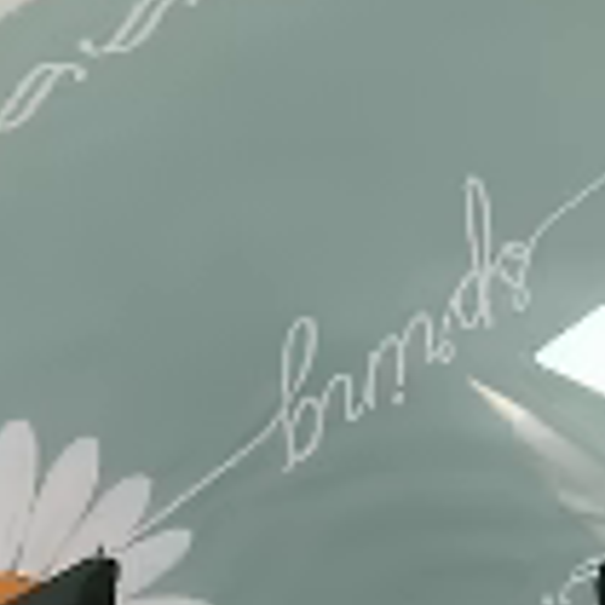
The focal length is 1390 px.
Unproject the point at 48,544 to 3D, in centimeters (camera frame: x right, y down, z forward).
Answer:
(-6.9, 6.6, 37.6)

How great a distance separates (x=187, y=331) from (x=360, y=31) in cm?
9.4

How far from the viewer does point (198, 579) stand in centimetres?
39.5

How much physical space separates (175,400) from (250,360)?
0.024m

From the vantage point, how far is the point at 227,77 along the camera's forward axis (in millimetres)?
370

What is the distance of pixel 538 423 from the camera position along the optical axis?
42.9cm

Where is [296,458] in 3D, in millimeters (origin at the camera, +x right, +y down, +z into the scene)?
(-2, 45, 399)

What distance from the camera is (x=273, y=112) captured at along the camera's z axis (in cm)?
37.7

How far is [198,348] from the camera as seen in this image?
0.382 metres

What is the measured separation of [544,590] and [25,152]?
0.708 ft

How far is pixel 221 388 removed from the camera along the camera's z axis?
0.387 metres

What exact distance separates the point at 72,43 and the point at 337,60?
7.2 centimetres

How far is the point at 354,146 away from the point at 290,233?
0.030 m

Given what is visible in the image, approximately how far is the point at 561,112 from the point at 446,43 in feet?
0.144

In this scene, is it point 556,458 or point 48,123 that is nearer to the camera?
point 48,123

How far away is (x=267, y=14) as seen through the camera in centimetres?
37.1

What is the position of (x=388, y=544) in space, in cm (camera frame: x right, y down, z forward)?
(2.6, 7.4, 41.7)

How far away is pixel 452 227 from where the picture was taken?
1.326 ft

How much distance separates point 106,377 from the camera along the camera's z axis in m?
0.374
